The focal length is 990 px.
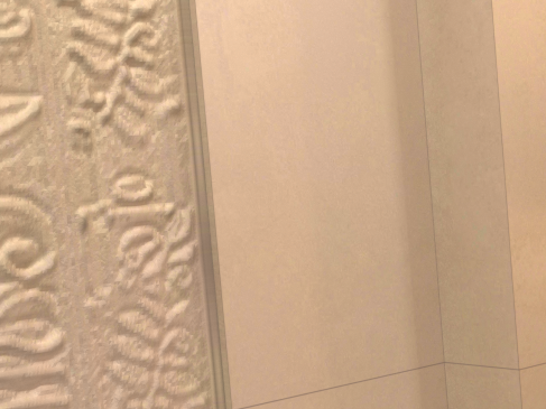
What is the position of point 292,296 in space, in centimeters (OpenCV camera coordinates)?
(3, 13, 144)

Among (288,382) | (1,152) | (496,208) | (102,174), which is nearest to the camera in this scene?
(1,152)

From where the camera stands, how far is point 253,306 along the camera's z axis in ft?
4.59

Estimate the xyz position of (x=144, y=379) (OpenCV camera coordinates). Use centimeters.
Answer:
(-17, 23, 132)

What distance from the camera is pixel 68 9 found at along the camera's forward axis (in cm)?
128

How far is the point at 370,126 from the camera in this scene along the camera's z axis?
1.55m

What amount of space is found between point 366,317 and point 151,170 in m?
0.42

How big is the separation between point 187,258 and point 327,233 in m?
0.24

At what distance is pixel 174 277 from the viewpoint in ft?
4.43

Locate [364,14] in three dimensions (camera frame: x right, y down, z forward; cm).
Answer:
(14, -29, 156)

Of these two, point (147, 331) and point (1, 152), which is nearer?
point (1, 152)

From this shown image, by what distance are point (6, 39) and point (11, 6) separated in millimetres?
45

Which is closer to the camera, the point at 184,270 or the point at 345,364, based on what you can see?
the point at 184,270

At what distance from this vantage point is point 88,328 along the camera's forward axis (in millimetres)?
1272

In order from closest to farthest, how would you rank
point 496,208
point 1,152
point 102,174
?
point 1,152, point 102,174, point 496,208

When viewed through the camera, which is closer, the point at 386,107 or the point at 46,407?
the point at 46,407

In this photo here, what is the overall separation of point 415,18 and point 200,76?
1.41 ft

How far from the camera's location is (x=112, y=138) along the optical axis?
131 cm

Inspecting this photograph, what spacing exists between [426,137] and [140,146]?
1.69 feet

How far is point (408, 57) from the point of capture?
161 centimetres

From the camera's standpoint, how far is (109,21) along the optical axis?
1.32m

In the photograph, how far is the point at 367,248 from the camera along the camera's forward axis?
153 cm

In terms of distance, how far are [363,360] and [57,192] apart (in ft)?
1.81
